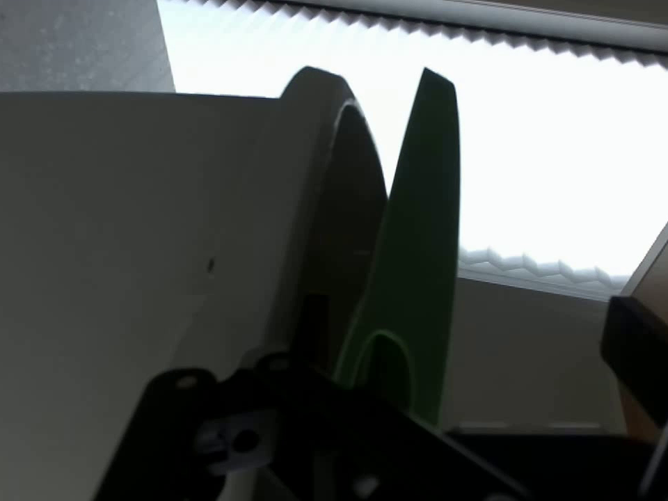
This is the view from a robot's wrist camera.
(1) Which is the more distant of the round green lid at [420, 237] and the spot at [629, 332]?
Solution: The round green lid at [420, 237]
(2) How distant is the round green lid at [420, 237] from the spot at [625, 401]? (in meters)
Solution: 0.456 m
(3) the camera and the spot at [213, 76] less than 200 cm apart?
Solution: Yes
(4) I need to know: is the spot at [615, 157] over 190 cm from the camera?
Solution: No
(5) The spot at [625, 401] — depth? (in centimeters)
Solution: 50.0 cm
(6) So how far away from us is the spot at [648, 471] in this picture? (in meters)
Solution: 0.073 m
